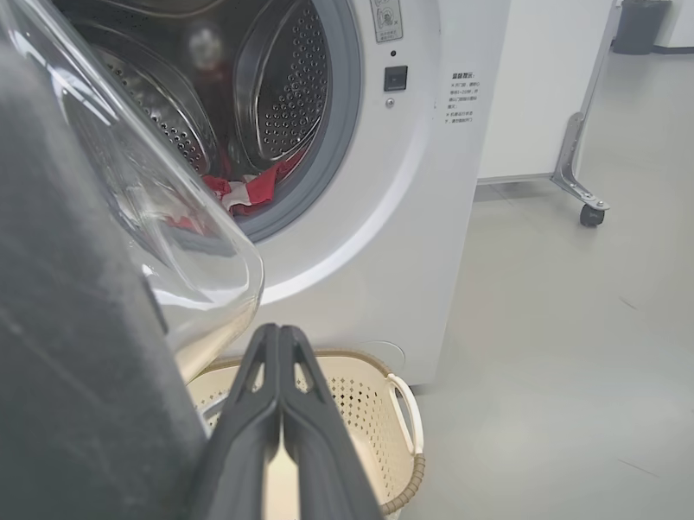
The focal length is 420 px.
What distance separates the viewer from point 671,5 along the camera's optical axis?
2720mm

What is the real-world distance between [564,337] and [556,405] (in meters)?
0.17

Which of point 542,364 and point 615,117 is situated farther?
point 615,117

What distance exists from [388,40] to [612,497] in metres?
0.59

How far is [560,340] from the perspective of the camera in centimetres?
79.8

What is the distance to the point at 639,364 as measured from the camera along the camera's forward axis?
0.76 m

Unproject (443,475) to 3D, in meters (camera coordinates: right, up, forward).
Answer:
(0.127, -0.285, 0.565)

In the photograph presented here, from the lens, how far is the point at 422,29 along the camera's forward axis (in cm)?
38.6

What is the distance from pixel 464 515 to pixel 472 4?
54.2 centimetres

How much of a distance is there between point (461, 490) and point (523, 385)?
0.736 feet

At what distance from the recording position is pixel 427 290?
1.787 feet

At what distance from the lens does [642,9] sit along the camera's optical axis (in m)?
2.73

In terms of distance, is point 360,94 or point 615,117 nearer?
point 360,94

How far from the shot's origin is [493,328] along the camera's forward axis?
81.6 centimetres

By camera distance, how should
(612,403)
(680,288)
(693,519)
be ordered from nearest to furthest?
(693,519) < (612,403) < (680,288)

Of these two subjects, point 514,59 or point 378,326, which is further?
point 514,59

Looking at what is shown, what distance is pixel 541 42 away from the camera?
1024 millimetres

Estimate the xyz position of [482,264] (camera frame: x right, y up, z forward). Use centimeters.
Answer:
(29.2, -1.3, 99.3)

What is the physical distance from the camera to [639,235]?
112.2 centimetres

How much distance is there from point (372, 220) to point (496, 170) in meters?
0.83

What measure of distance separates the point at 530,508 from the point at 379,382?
24.1 cm

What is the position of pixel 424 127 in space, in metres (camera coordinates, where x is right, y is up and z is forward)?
(0.071, 0.124, 0.426)

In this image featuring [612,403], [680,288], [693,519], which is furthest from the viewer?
[680,288]
